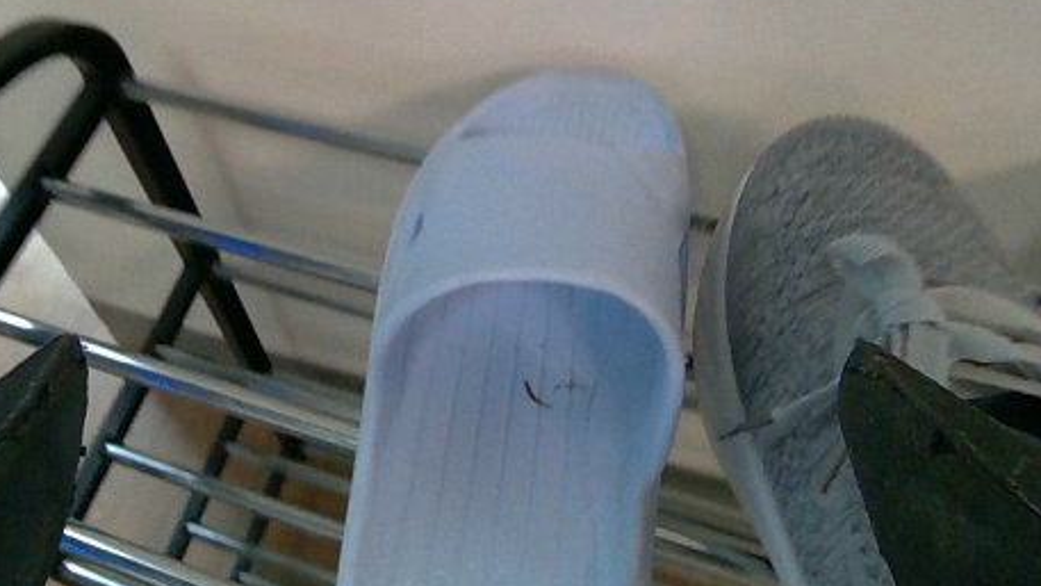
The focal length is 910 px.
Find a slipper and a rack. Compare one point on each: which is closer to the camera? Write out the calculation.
Slipper: at (522, 386), depth ≈ 29.2 cm
Rack: at (203, 530), depth ≈ 64.2 cm
Compare the depths: 29.2 < 64.2
Answer: slipper
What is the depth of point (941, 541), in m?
0.084
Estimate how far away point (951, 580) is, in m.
0.083
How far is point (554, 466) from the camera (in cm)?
27.3
